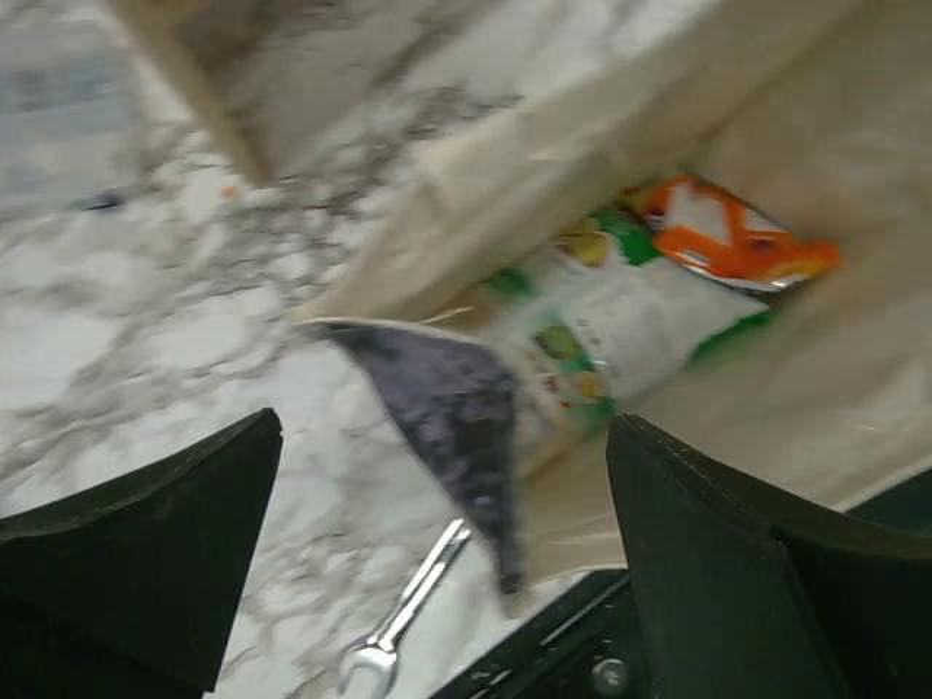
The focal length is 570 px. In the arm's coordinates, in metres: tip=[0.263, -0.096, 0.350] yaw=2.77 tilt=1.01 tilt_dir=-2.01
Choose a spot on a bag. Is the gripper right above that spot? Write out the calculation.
Bag: pixel (794, 102)
Spot straight below the gripper: (426, 430)
Gap right in the picture ≈ 0.244 m
Gap up in the picture ≈ 0.215 m
Picture right, in the arm's axes = (cos(yaw), sin(yaw)) = (cos(2.77), sin(2.77)) = (-0.932, 0.363)
Picture up, in the arm's axes = (-sin(yaw), cos(yaw)) = (-0.363, -0.932)
Move = gap right · picture right + gap up · picture up = 0.244 · (-0.932, 0.363) + 0.215 · (-0.363, -0.932) = (-0.305, -0.112) m
New position = tip + move = (0.263, -0.096) + (-0.305, -0.112) = (-0.042, -0.208) m
Distance to move = √((-0.305)² + (-0.112)²) = 0.325 m
Lined up (within 0.02 m)? 0.325 ≥ 0.02, so no
